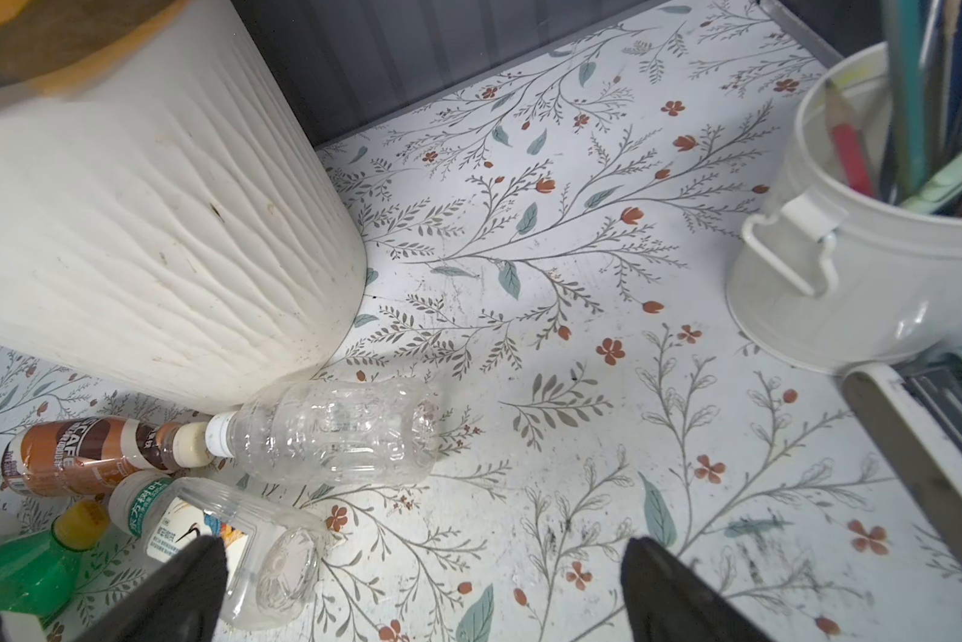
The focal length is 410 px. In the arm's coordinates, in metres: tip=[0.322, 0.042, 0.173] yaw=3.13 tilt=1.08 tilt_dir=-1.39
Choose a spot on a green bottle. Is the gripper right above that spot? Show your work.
Green bottle: pixel (27, 576)
Going straight down, the gripper lands at: (518, 586)
Offset right in the picture ≈ -0.335 m
Offset up in the picture ≈ 0.010 m
Picture right, in the arm's axes = (cos(yaw), sin(yaw)) = (cos(3.13), sin(3.13)) = (-1.000, 0.012)
Picture up, in the arm's axes = (-sin(yaw), cos(yaw)) = (-0.012, -1.000)
Move = offset right × picture right + offset up × picture up = -0.335 × (-1.000, 0.012) + 0.010 × (-0.012, -1.000) = (0.335, -0.014) m
Target = tip + move = (0.322, 0.042) + (0.335, -0.014) = (0.657, 0.028) m
Distance to move = √(0.335² + (-0.014)²) = 0.335 m
Lined up (within 0.02 m)? 0.335 ≥ 0.02, so no
